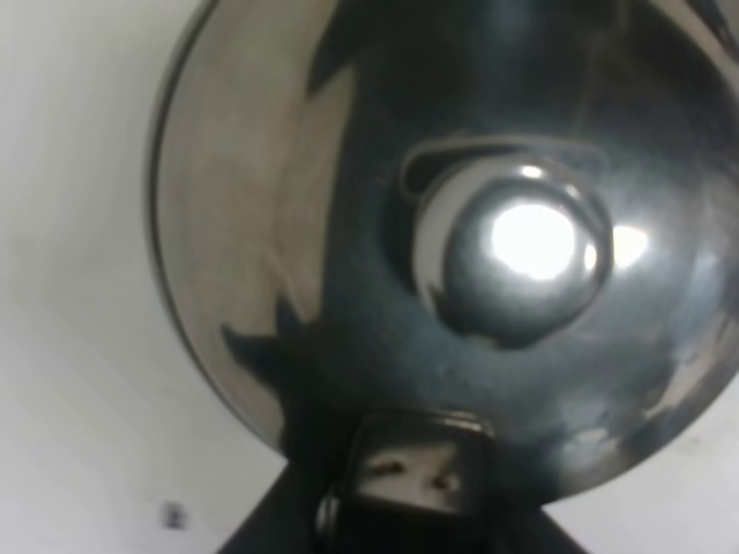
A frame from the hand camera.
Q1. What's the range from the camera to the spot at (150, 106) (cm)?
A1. Looks like 24.9 cm.

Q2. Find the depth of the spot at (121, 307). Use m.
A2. Its depth is about 0.252 m.

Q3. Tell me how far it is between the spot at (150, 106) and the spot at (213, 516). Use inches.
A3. About 5.7 in.

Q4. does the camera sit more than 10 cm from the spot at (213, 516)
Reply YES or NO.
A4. YES.

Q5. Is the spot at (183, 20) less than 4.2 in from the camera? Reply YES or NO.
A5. NO.

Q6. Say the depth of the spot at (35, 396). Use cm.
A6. About 25.8 cm from the camera.

